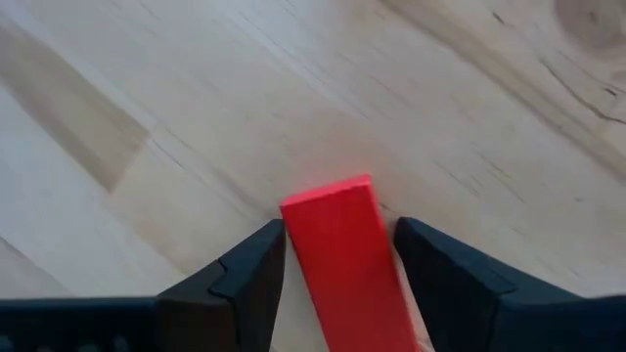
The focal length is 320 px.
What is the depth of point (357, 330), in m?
0.103
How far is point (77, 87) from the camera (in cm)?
10.7
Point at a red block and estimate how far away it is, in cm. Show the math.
Pixel: (335, 226)
Edges: (308, 286), (392, 262)
Apparent size = √((392 - 308)² + (286 - 262)²) = 87 px
Real size ≈ 2.8 cm
Depth = focal length · real size / apparent size = 320 · 2.8 / 87 = 10.3 cm
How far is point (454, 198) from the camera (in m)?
0.099
